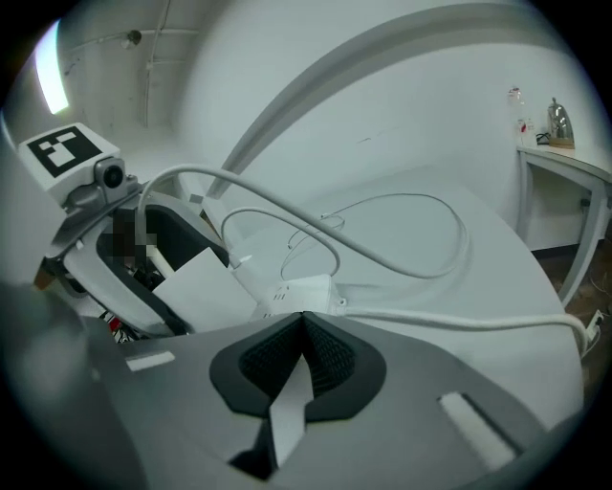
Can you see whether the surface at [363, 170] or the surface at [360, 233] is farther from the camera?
Ranking the surface at [363, 170] and the surface at [360, 233] by depth, the farther comes out as the surface at [363, 170].

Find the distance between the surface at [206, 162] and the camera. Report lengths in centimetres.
The camera sees the surface at [206, 162] at a depth of 157.5 cm.

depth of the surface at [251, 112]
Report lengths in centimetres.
The surface at [251, 112] sits 85.3 cm from the camera.

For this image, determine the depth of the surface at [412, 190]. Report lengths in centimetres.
The photo places the surface at [412, 190] at a depth of 34.7 cm.

